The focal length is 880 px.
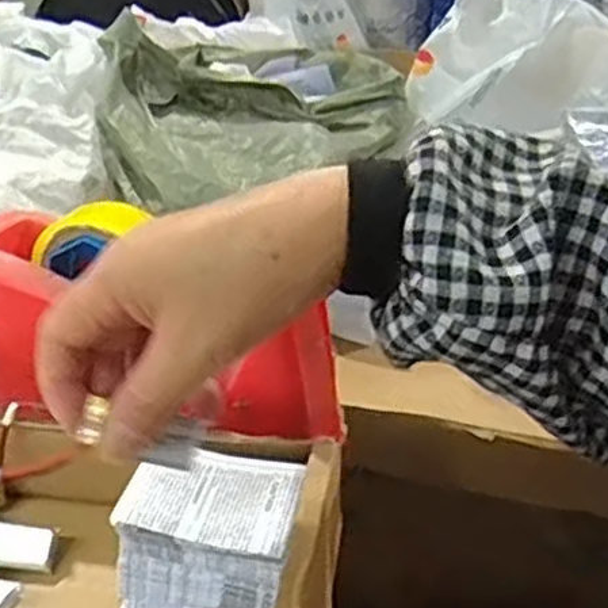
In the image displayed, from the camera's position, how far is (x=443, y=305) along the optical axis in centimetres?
27.3

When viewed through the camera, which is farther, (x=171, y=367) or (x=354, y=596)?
(x=354, y=596)

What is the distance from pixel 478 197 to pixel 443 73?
118.2 cm

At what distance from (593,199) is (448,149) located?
0.050 m

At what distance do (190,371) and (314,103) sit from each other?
1.150 metres

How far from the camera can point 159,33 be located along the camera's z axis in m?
1.594

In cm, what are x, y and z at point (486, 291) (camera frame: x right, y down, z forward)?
(5.6, -0.4, 26.7)

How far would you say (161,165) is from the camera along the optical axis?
1287 mm

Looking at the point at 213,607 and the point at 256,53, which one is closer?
the point at 213,607

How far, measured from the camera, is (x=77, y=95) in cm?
157.8

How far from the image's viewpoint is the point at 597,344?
288mm

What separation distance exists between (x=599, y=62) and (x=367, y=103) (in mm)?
365

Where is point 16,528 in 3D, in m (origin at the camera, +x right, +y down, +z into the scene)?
(-0.131, 0.103, 0.408)

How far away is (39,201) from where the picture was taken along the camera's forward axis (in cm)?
120.9

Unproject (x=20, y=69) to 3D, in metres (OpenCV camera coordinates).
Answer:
(-0.483, -0.401, 1.521)

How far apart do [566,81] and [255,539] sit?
1195mm

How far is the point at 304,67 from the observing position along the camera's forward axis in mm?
1625

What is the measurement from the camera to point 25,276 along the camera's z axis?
0.448 meters

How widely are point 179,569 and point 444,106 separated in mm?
1175

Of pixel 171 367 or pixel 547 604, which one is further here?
pixel 547 604

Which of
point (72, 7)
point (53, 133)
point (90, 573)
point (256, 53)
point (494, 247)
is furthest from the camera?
point (72, 7)

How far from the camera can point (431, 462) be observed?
651 millimetres

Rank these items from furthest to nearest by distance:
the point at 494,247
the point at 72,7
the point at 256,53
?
the point at 72,7 → the point at 256,53 → the point at 494,247
